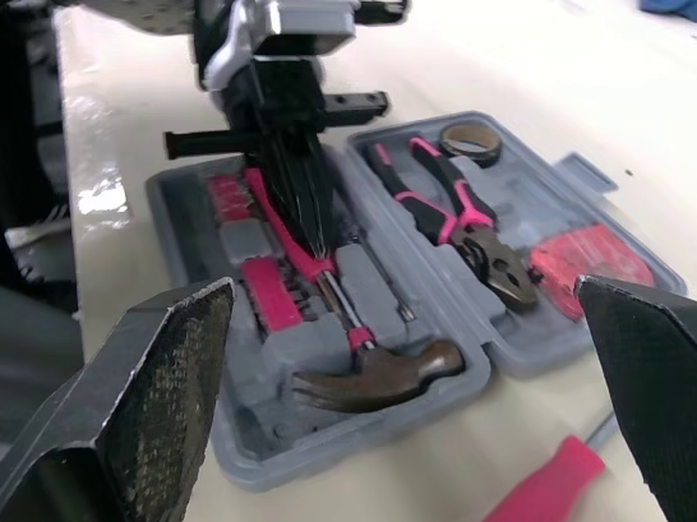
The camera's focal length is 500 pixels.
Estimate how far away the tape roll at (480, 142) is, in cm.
33.9
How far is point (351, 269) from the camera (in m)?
0.26
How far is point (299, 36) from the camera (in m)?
0.22
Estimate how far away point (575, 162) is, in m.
0.35
